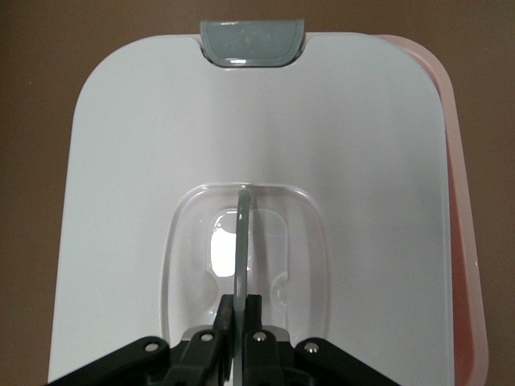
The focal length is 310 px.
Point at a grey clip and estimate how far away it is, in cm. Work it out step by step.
Position in the image: (267, 43)
Opposite edges: (203, 44), (301, 42)
Span in pixels = √((301 − 203)² + (44 − 42)²) = 98 px
Actual span ≈ 5.8 cm
Distance from the camera = focal length × actual span / span in pixels = 310 × 5.8 / 98 = 18.3 cm
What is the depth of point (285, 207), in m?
0.186
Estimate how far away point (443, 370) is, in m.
0.157
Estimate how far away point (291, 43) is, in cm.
18.1
